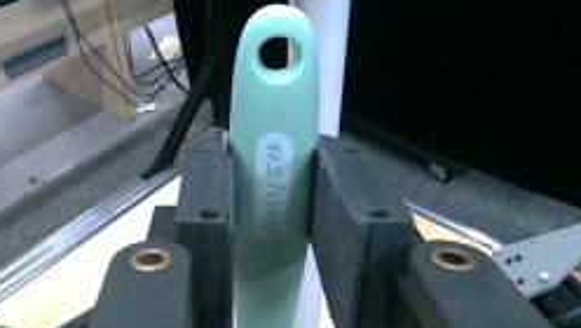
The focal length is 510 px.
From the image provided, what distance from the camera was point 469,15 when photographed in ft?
4.29

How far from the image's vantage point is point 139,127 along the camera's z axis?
1.83 meters

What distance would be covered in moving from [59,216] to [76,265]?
39.41 inches

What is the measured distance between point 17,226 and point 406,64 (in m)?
1.23

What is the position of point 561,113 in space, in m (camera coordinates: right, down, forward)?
(0.661, -0.126, 1.353)

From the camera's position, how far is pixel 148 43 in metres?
2.08

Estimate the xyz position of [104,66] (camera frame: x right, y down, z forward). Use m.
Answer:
(-0.661, -0.345, 1.725)

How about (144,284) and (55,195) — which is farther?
(55,195)

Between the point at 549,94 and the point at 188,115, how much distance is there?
997 millimetres

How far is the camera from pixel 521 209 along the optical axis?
5.076 ft

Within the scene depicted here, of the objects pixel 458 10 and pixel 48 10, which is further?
pixel 48 10

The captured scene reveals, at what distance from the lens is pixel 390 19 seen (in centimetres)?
142.3

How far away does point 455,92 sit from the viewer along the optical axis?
146.1 cm

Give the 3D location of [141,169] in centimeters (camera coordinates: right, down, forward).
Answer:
(-50.0, 2.0, 165.5)

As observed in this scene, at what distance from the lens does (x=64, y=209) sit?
58.46 inches

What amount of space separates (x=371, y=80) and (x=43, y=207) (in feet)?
3.54

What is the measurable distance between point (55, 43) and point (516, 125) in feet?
4.46

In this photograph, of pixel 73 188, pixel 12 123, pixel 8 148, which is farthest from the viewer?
pixel 12 123

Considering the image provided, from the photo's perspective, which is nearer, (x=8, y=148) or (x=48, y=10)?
(x=48, y=10)

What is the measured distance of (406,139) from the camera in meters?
1.65

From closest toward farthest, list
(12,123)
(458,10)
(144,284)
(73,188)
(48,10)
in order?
1. (144,284)
2. (458,10)
3. (48,10)
4. (73,188)
5. (12,123)

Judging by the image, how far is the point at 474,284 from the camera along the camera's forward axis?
0.07 m

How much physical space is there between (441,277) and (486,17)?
1.35 m
